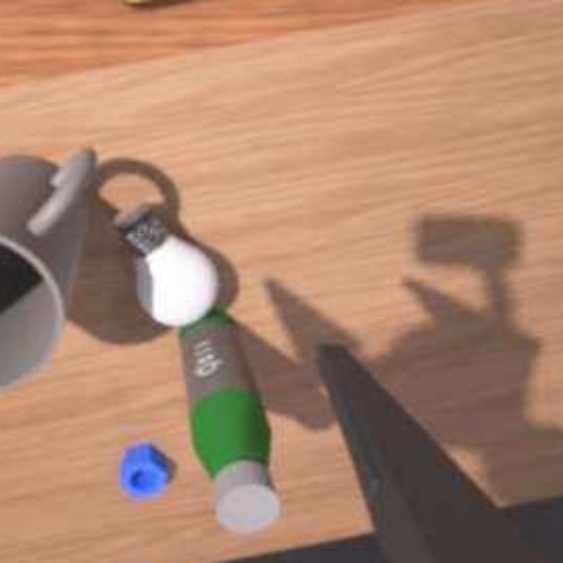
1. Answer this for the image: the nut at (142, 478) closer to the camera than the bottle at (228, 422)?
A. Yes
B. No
B. No
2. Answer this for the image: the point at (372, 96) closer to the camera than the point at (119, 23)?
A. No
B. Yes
A. No
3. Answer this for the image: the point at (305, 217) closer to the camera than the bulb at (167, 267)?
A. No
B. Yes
A. No
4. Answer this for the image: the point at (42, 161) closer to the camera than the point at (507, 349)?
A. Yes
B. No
A. Yes
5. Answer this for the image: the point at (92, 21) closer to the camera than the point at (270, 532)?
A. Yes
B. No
A. Yes
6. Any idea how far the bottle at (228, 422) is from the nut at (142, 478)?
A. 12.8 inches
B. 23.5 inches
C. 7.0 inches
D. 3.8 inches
C. 7.0 inches
